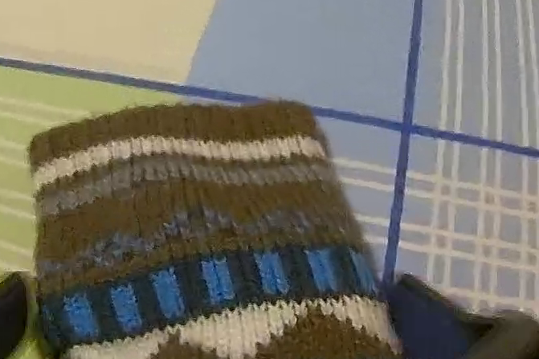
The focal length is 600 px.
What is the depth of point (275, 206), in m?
0.14
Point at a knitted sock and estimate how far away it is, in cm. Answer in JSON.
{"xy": [211, 303], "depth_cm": 12.2}
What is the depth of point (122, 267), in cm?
13.0
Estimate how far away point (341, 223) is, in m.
0.14
